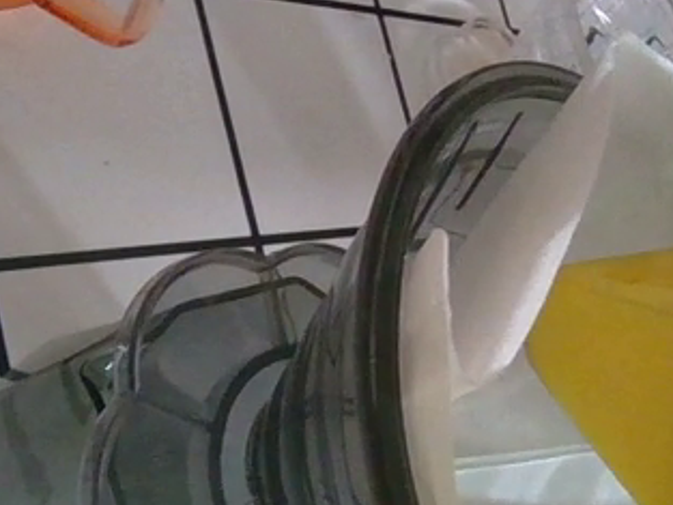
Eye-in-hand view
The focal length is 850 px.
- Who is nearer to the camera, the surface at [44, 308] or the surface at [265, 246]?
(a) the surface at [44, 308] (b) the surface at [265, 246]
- (a) the surface at [44, 308]
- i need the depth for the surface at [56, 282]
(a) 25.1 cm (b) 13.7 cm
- (a) 25.1 cm
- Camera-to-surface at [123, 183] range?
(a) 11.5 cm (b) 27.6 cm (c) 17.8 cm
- (b) 27.6 cm
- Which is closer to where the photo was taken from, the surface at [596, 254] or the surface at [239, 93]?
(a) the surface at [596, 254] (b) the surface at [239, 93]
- (a) the surface at [596, 254]
